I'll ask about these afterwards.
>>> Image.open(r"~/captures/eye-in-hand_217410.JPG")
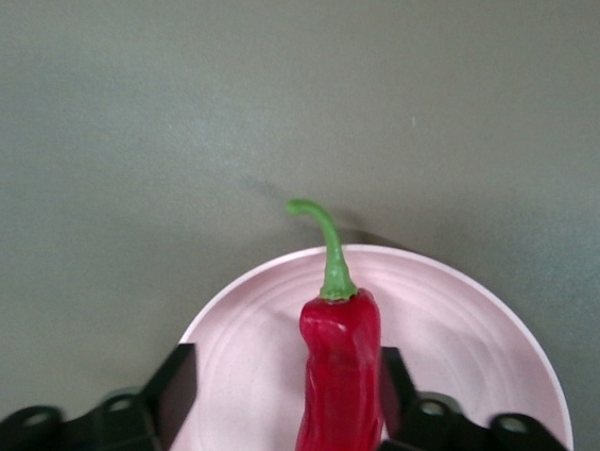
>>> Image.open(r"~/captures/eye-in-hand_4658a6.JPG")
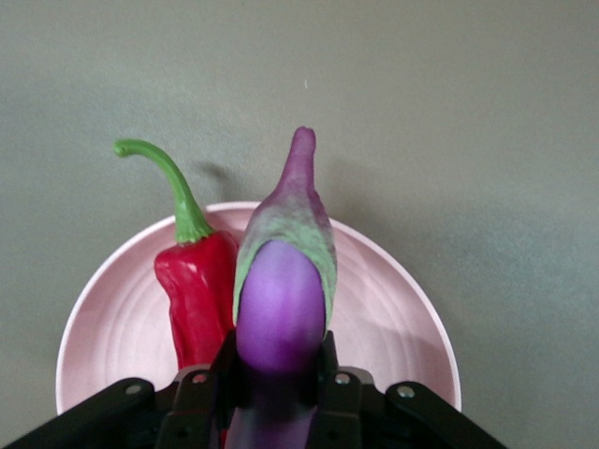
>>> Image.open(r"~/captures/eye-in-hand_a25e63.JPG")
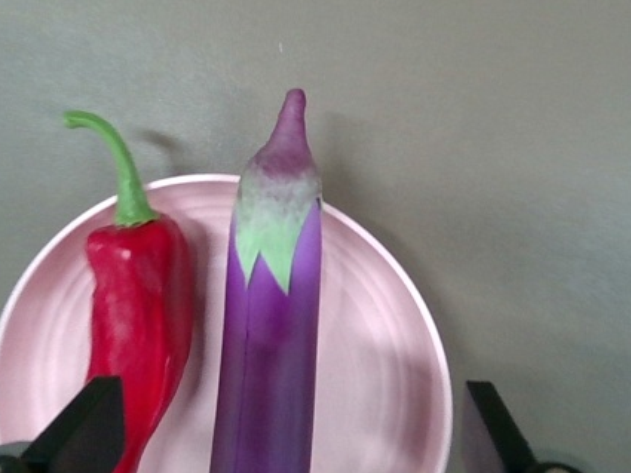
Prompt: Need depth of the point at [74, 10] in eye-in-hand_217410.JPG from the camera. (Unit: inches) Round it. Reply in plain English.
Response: It's 9 inches away.

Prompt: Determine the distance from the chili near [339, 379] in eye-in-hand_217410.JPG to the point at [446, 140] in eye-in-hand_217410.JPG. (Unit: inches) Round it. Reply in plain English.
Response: Roughly 5 inches in a straight line.

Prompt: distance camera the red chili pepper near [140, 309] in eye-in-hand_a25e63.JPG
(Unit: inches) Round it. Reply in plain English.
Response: Looks like 9 inches.

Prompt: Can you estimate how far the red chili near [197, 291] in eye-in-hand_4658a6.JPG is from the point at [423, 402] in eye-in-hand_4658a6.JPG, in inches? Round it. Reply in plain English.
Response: It's about 4 inches.

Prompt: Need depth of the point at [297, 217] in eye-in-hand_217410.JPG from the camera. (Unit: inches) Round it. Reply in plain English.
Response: About 9 inches from the camera.

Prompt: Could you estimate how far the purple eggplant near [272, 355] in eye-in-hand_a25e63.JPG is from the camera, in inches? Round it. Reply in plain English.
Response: Looks like 8 inches.

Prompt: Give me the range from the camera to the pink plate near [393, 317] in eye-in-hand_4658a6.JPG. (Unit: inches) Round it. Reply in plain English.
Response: About 7 inches from the camera.

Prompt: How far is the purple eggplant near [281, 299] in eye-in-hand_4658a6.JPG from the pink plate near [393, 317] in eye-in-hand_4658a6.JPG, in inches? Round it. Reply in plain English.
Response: Roughly 3 inches in a straight line.

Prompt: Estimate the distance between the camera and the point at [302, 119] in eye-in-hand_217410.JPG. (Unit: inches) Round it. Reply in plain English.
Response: Roughly 8 inches from the viewpoint.

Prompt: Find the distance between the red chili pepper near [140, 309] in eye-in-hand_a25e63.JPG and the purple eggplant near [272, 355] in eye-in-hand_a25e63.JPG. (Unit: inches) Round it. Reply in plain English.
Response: Somewhere around 2 inches.

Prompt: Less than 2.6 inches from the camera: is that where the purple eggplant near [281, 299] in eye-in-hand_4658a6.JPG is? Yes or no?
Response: No

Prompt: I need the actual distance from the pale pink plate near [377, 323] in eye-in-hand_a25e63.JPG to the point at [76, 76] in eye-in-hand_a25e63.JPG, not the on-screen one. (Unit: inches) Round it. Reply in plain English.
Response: 7 inches or so.

